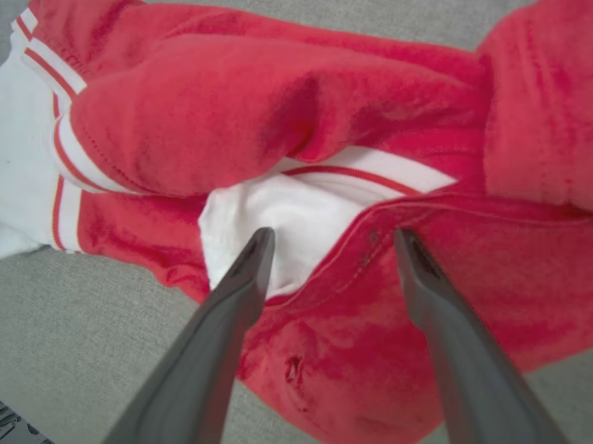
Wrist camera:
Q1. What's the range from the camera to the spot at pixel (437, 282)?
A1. The distance between the camera and the spot at pixel (437, 282) comes out to 7.6 cm.

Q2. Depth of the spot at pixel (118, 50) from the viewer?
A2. Seen from the camera, the spot at pixel (118, 50) lies at a depth of 16.3 cm.

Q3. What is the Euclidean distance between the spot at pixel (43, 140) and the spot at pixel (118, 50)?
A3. Between the spot at pixel (43, 140) and the spot at pixel (118, 50), the distance is 6.4 cm.

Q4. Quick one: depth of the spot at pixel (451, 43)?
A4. The distance from the camera to the spot at pixel (451, 43) is 12.6 cm.

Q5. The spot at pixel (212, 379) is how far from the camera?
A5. Looking through the camera, the spot at pixel (212, 379) is about 6.5 cm away.

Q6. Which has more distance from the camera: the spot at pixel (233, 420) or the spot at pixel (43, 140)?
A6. In this photo, of the spot at pixel (43, 140) and the spot at pixel (233, 420), the more distant one is the spot at pixel (43, 140).

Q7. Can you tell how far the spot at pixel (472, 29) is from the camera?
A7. The spot at pixel (472, 29) is at a depth of 12.5 cm.

